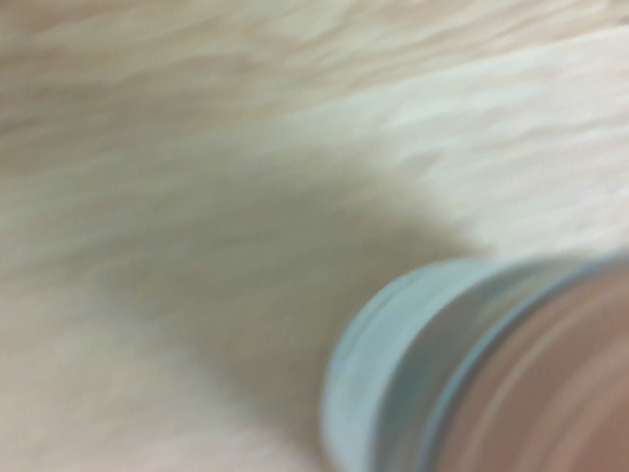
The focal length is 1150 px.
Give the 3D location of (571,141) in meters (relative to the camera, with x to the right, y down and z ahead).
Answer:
(0.045, -0.017, 0.205)

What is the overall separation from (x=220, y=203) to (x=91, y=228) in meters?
0.023

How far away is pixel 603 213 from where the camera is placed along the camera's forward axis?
206 mm

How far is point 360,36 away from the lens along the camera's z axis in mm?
201

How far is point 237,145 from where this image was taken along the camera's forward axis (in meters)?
0.199

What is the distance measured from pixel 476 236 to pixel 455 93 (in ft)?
0.083

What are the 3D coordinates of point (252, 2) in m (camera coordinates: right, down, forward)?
(-0.011, -0.041, 0.199)

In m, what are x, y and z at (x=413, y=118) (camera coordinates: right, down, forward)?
(0.017, -0.021, 0.202)

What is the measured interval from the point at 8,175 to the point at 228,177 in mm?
38

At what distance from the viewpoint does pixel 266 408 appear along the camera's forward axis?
0.654 ft

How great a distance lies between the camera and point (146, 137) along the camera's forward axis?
0.197 meters

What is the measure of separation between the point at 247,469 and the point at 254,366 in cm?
1.8

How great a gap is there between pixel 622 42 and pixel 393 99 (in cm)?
4.2

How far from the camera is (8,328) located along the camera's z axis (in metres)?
0.195

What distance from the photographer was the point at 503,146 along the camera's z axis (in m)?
0.204

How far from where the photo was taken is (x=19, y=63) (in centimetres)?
19.5

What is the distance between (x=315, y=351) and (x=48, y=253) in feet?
0.161

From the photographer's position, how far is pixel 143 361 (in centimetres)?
19.7
